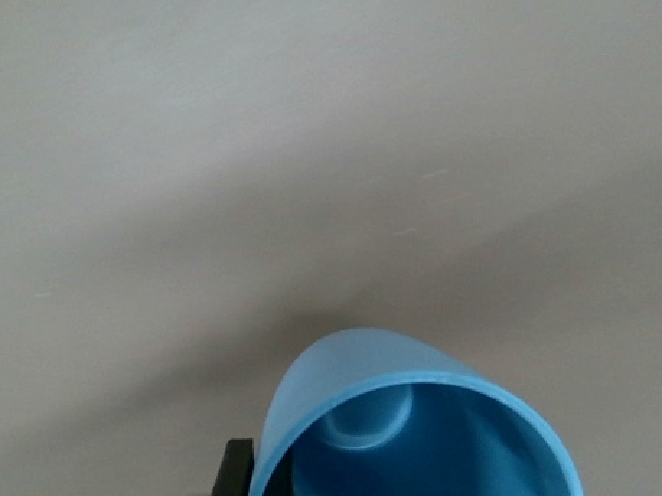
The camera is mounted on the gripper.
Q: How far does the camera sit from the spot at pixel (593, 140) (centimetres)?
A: 26.2 centimetres.
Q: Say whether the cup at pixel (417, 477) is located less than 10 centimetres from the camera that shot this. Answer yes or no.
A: No.
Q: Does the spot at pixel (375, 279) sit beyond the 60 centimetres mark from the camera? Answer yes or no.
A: No.
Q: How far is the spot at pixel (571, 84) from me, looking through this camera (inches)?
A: 10.0 inches.
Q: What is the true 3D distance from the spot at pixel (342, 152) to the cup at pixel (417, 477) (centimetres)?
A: 13.9 centimetres.
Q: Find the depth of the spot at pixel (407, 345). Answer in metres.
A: 0.206 metres.
